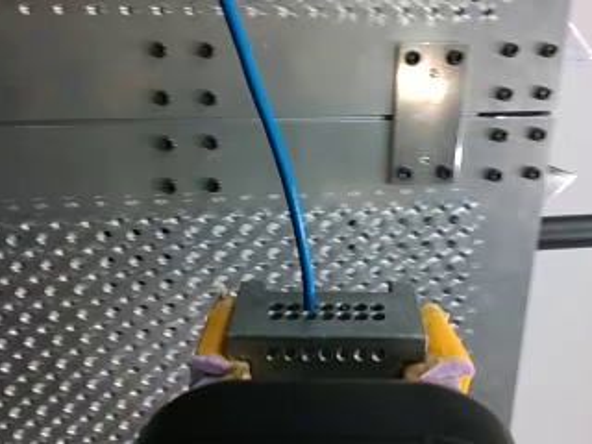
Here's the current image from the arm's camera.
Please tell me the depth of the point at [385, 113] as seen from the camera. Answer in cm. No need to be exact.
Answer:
40cm
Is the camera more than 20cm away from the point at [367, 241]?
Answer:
yes
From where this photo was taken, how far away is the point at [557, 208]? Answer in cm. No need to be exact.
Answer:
48cm
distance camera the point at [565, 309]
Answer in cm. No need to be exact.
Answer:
53cm
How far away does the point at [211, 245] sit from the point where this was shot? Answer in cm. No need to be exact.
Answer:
41cm
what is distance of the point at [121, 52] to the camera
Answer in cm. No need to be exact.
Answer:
37cm
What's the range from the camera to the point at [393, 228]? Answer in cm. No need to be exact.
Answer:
42cm
